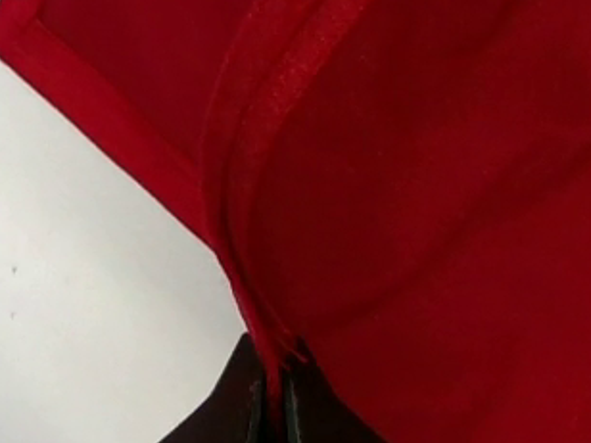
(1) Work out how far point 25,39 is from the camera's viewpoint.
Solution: around 11.5 inches
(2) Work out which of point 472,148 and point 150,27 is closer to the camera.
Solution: point 472,148
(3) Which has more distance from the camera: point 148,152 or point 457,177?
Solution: point 148,152
